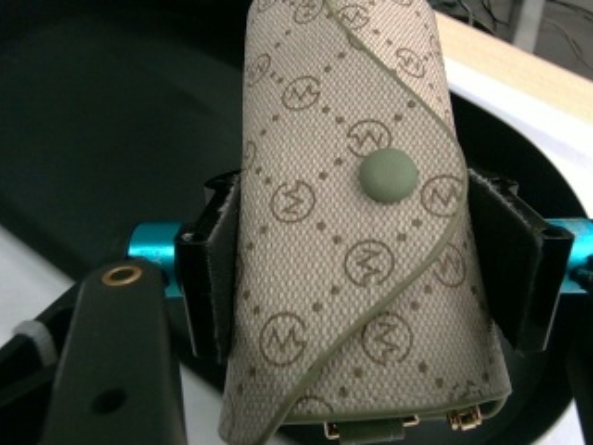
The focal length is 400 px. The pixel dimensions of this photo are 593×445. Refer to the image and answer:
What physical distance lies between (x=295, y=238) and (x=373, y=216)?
16mm

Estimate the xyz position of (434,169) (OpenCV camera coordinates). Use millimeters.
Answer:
(28, -11, 81)

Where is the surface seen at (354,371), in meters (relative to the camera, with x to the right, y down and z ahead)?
(0.011, 0.028, 0.074)

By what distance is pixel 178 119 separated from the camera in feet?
0.647

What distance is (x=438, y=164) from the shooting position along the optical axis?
3.21 inches

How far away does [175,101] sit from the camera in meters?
0.203

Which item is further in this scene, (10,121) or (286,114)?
(10,121)

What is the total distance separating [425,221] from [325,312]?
26mm

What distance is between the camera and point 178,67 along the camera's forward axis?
21.5 cm

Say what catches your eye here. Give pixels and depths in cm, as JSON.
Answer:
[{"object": "pouch", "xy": [353, 241], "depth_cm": 7.8}]

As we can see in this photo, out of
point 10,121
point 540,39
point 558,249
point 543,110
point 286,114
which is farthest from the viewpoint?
point 540,39

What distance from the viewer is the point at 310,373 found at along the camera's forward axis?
0.072 m

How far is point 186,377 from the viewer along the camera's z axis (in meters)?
0.134

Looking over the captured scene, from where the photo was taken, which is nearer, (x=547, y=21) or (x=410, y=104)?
(x=410, y=104)

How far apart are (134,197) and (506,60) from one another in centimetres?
23.9

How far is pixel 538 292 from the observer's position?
73 mm

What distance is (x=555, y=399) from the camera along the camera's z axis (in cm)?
11.5
